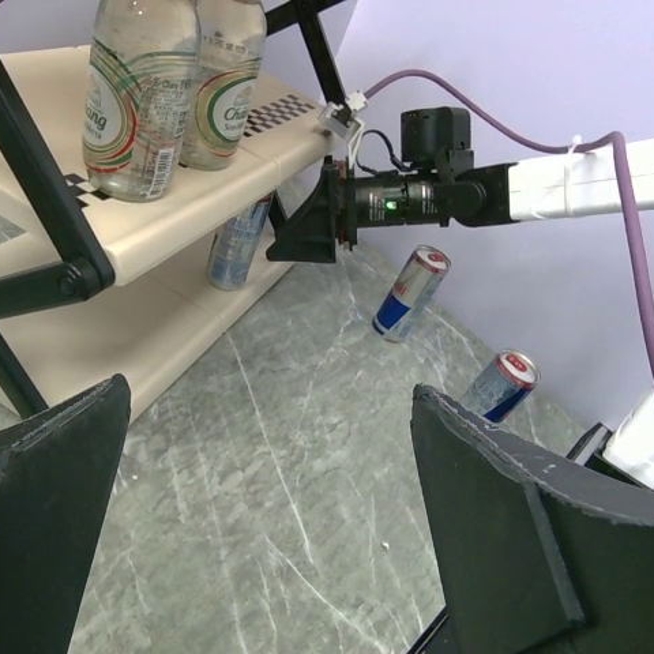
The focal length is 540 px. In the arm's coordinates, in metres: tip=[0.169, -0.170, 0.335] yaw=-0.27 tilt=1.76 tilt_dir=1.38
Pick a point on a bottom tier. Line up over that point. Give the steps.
Bottom tier: at (145, 330)
Where the gripper would land: below the picture
Gap right in the picture ≈ -0.056 m
Gap up in the picture ≈ 0.337 m
Picture right, in the arm's axes = (cos(yaw), sin(yaw)) = (cos(-0.27), sin(-0.27)) = (0.964, -0.267)
Picture up, in the arm's axes = (-sin(yaw), cos(yaw)) = (0.267, 0.964)
Move = gap right · picture right + gap up · picture up = -0.056 · (0.964, -0.267) + 0.337 · (0.267, 0.964) = (0.036, 0.340) m
Target = tip + move = (0.169, -0.170) + (0.036, 0.340) = (0.205, 0.170) m
Distance to move = √(0.036² + 0.340²) = 0.342 m
Already lined up (within 0.02 m)? 0.342 ≥ 0.02, so no
